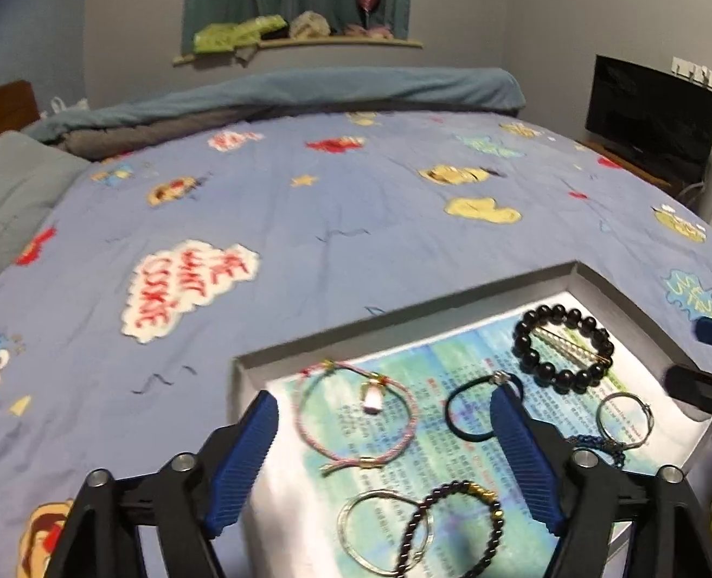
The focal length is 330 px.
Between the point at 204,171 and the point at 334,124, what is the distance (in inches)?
15.74

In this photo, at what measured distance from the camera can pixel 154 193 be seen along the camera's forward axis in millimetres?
518

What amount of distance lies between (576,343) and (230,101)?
1063 mm

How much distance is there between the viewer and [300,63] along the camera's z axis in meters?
1.767

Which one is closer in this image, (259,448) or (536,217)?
(259,448)

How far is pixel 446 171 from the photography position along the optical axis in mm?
520

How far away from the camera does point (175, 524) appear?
50 millimetres

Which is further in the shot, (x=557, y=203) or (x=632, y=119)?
(x=632, y=119)

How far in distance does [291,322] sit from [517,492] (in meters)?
0.202

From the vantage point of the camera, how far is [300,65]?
1771 mm

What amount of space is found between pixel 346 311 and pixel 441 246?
13.4 centimetres

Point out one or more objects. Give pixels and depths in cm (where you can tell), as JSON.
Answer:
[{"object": "large black bead bracelet", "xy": [562, 347]}, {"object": "black hair tie", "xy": [475, 410]}, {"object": "shallow grey tray", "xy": [408, 314], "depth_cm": 22.3}, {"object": "thin silver ring", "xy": [380, 534]}, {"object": "black screen", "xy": [651, 111]}, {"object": "pink cord bracelet", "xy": [358, 421]}]

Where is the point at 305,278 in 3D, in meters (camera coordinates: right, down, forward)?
(-0.047, -0.009, 0.307)

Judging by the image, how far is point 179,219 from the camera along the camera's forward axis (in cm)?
42.6

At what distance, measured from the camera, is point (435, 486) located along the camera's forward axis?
0.153 meters

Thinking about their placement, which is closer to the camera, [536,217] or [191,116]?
[536,217]

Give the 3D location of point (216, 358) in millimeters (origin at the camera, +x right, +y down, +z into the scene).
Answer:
(-106, 51, 233)

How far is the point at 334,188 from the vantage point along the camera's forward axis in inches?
18.61
